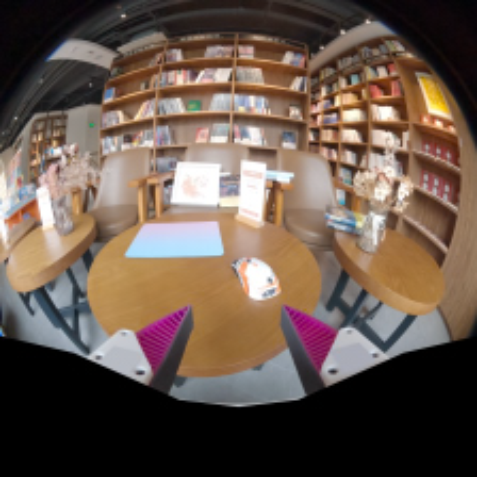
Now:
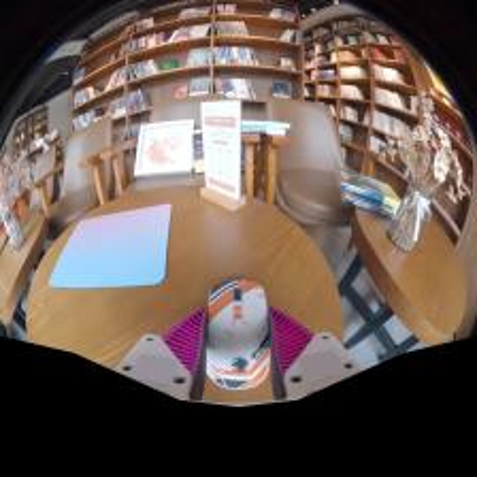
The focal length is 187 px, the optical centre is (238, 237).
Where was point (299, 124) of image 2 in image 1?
[301, 172]
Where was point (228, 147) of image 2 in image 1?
[256, 190]
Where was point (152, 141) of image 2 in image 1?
[186, 177]
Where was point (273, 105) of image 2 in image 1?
[282, 156]
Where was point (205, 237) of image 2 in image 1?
[242, 238]
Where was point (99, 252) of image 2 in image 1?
[171, 241]
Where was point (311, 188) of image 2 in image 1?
[308, 222]
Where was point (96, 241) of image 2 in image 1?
[167, 235]
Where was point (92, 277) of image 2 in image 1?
[170, 252]
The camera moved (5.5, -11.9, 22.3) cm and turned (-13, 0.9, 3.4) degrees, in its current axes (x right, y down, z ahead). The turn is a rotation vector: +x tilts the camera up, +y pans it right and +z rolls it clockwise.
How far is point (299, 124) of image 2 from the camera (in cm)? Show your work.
In image 1: (301, 172)
Lens distortion: too large to triangulate
Depth ≈ 82.7 cm
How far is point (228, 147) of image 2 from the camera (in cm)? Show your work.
In image 1: (256, 190)
Lens distortion: too large to triangulate
Depth ≈ 31.2 cm
